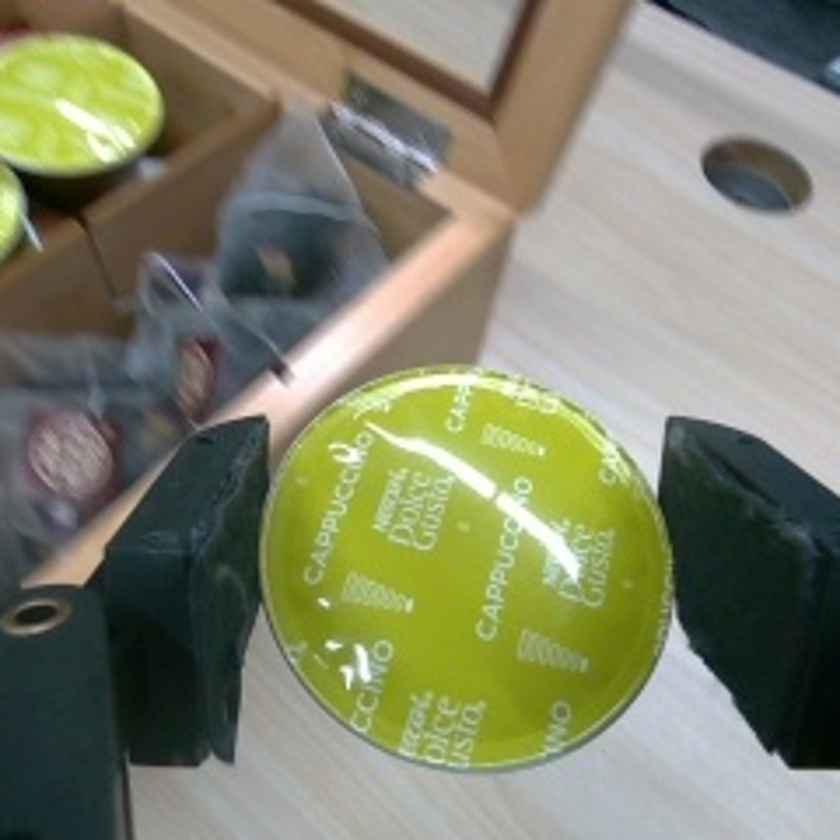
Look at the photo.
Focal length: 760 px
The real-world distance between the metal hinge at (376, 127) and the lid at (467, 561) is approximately 16.8 centimetres.
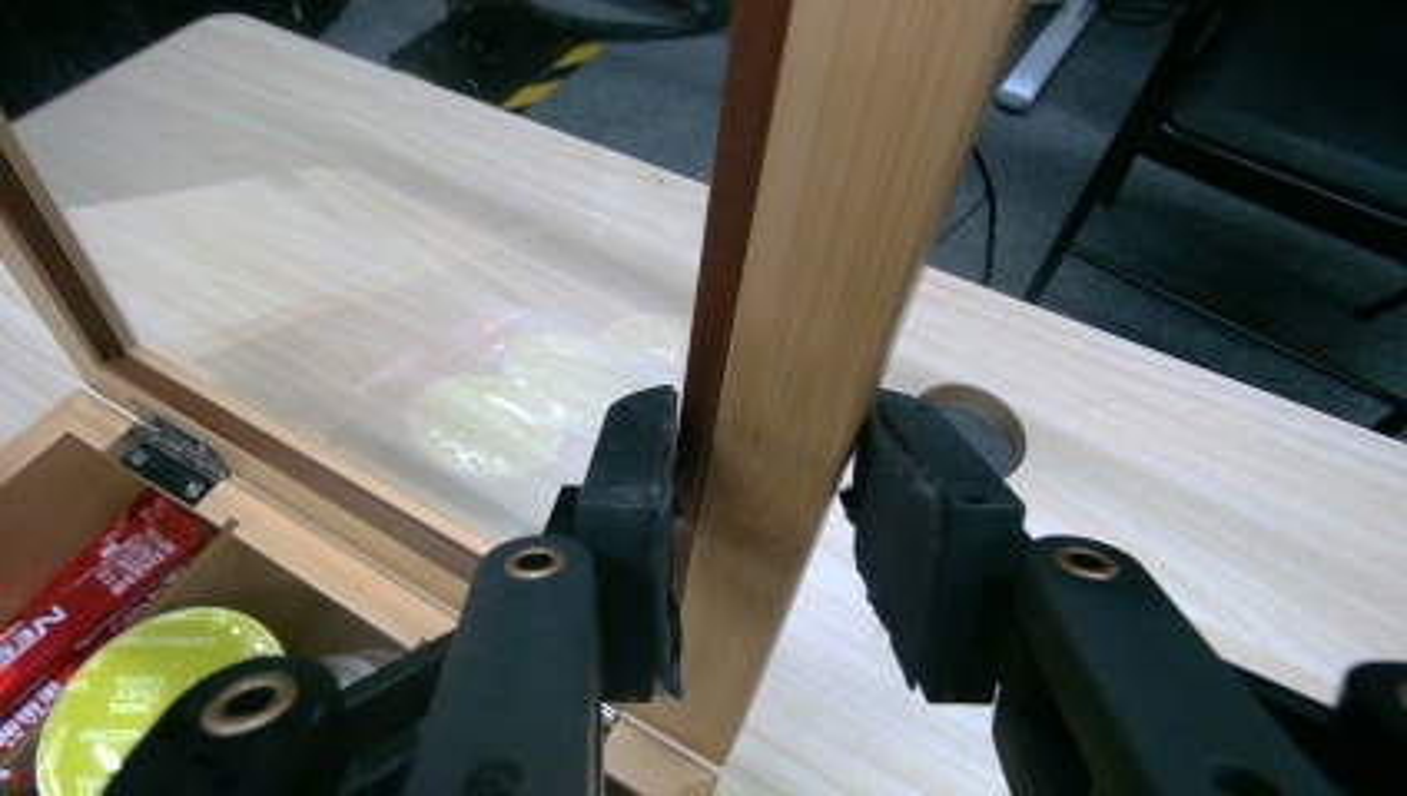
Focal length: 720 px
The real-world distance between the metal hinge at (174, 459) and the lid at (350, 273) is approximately 16.2 centimetres.
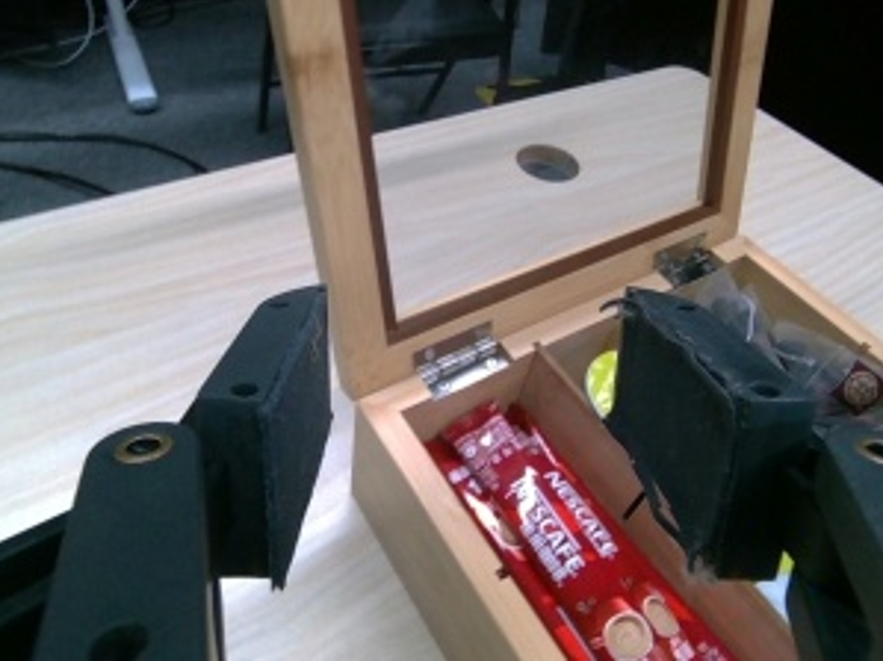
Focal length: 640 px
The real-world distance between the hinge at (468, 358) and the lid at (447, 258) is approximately 4.3 centimetres.
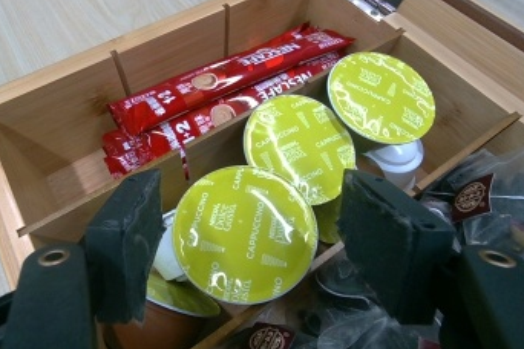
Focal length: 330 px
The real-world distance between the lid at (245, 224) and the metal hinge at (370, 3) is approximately 16.0 centimetres.
